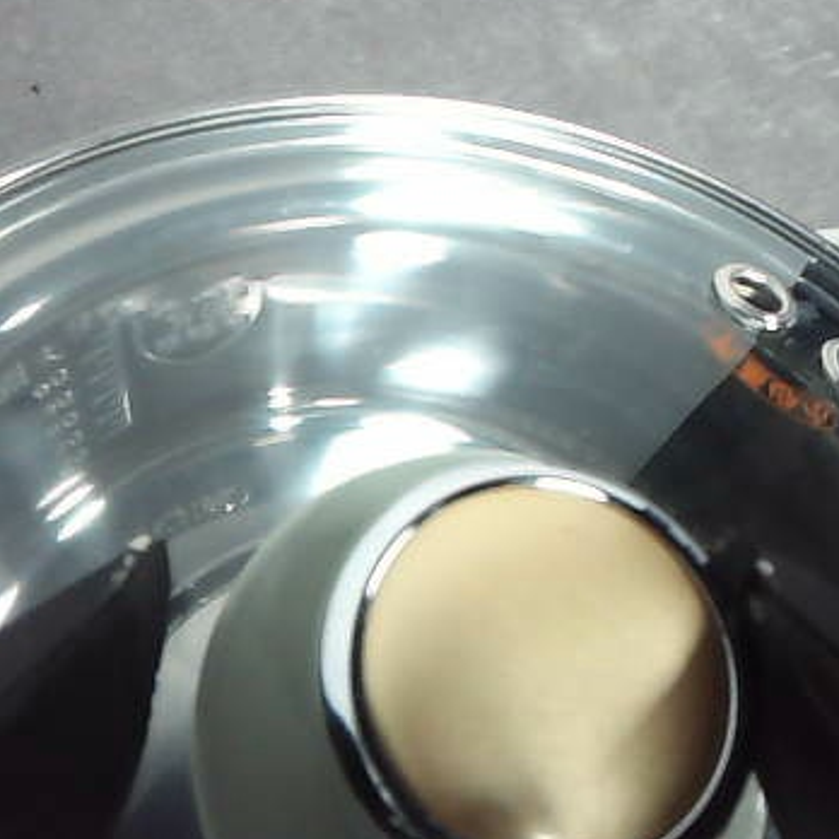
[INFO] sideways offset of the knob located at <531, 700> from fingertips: Right 9 mm
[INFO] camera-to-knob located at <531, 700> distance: 111 mm
